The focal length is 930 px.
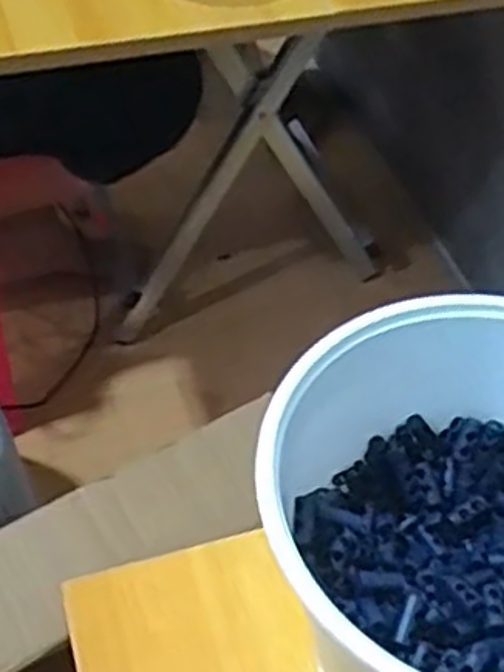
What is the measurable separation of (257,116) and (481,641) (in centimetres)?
74.9

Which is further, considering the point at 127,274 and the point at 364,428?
the point at 127,274

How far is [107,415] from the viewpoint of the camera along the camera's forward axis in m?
1.106

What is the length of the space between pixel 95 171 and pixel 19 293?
31.2 centimetres

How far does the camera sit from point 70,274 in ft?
4.149

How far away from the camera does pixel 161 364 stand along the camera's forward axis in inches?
44.94

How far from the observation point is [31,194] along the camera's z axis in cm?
104.5

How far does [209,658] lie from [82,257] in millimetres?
929

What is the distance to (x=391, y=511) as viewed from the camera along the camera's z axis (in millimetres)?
392

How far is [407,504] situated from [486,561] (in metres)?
0.044

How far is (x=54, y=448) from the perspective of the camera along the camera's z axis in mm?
1097

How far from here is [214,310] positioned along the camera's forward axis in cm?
118.7

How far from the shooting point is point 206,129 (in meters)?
1.227

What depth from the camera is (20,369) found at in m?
1.190

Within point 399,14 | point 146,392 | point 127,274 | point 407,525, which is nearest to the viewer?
point 407,525

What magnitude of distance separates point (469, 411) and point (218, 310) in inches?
31.36

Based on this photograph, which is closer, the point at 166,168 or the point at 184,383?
the point at 184,383

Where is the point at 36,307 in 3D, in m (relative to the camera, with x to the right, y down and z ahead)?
(-0.286, -0.038, 1.259)

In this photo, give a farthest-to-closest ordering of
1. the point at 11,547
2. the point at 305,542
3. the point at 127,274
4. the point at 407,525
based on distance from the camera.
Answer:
1. the point at 127,274
2. the point at 11,547
3. the point at 407,525
4. the point at 305,542

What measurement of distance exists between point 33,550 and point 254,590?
14.02 inches

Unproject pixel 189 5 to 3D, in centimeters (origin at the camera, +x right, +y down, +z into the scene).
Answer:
(-5.2, -27.5, 79.0)

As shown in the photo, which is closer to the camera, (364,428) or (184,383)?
(364,428)

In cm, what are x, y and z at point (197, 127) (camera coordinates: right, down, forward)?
(-7.0, -26.7, 121.6)
